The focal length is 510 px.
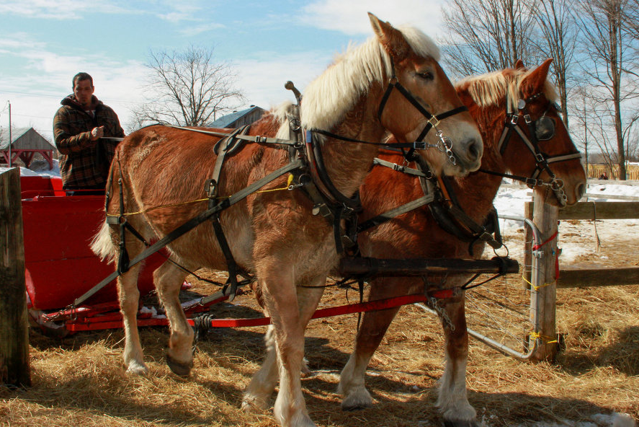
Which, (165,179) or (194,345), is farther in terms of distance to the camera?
(194,345)

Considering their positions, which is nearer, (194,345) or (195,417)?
(195,417)

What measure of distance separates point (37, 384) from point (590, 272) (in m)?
4.46

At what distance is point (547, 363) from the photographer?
420 centimetres

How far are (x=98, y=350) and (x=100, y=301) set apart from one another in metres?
0.93

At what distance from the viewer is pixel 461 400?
3263 millimetres

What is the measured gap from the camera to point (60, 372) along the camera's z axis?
3.78m

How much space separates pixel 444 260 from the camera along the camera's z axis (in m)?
3.10

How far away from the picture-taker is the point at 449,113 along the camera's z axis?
8.05 feet

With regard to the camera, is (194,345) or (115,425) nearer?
(115,425)

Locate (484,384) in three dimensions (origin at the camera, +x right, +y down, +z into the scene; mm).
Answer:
(1266, 1303, 3900)

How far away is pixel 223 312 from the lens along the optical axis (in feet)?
19.4

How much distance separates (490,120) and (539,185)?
1.81ft

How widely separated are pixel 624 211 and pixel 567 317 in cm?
113

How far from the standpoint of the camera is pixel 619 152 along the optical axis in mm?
27923

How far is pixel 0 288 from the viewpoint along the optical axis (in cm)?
349

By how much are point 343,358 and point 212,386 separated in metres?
1.27

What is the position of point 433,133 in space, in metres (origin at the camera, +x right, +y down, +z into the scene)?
(0.56, -0.40, 2.45)

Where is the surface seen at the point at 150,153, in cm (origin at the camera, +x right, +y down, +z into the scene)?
(-124, -45, 377)

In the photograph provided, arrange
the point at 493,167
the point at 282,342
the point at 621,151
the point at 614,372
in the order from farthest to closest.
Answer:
the point at 621,151
the point at 614,372
the point at 493,167
the point at 282,342

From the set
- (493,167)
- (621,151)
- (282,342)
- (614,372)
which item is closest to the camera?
(282,342)

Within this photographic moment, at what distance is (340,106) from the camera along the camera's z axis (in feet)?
8.68

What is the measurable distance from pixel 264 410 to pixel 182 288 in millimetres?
3153
